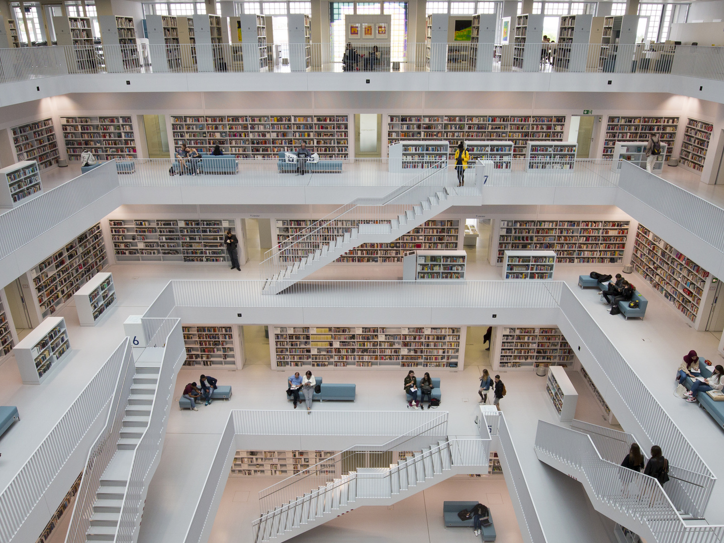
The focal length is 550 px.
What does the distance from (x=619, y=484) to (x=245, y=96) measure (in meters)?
13.6

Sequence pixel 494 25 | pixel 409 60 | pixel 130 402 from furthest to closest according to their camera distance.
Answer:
1. pixel 409 60
2. pixel 494 25
3. pixel 130 402

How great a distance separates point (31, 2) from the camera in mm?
18099

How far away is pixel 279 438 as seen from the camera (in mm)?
12829

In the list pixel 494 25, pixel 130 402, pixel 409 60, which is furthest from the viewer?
pixel 409 60

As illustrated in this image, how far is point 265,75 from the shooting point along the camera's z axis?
1448 centimetres

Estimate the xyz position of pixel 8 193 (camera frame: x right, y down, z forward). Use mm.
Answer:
(-8204, -1805, 12790)

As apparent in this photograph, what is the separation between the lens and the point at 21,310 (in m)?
13.2

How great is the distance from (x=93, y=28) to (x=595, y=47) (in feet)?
46.9

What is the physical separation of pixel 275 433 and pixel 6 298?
6728 millimetres

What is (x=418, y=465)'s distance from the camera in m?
12.0

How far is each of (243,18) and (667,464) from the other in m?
13.5

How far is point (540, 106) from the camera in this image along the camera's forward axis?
53.8 feet

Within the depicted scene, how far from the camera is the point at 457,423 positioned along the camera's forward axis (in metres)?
13.2

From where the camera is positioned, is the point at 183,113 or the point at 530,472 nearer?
the point at 530,472

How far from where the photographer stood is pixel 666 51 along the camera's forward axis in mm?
14921

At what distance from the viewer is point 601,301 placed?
1408 centimetres

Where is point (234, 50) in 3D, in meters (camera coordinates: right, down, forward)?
(-3.46, -6.02, 14.99)

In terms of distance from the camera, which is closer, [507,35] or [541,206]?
[541,206]

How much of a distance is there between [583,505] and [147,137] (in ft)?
51.2

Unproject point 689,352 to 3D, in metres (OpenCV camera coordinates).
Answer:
(6.40, 1.58, 10.81)

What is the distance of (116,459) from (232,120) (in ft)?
33.9

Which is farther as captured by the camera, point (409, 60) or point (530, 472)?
point (409, 60)
